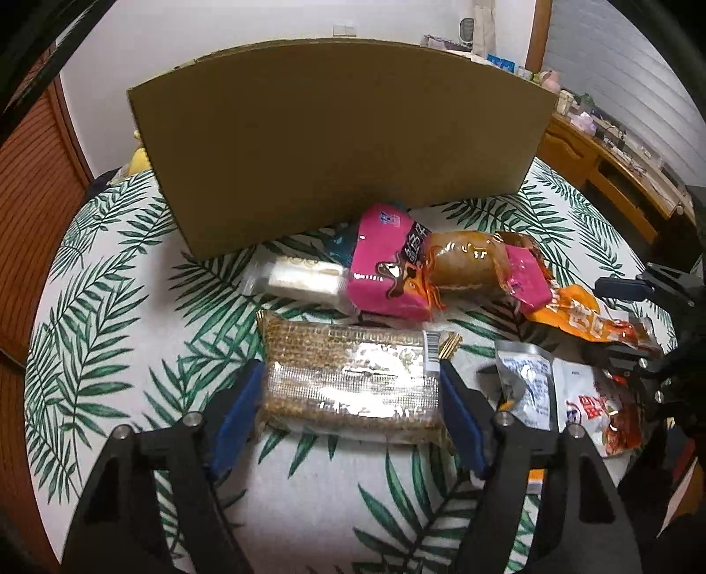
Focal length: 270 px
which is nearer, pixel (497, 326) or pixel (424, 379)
That would be pixel (424, 379).

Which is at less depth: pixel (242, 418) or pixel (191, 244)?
Going with pixel (242, 418).

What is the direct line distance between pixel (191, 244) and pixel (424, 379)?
It comes to 15.1 cm.

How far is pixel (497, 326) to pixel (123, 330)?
Close to 23.4 cm.

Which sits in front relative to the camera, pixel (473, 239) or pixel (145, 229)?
Looks like pixel (473, 239).

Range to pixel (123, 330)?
Roughly 12.7 cm.

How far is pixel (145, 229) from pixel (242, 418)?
The distance is about 20.0 cm.

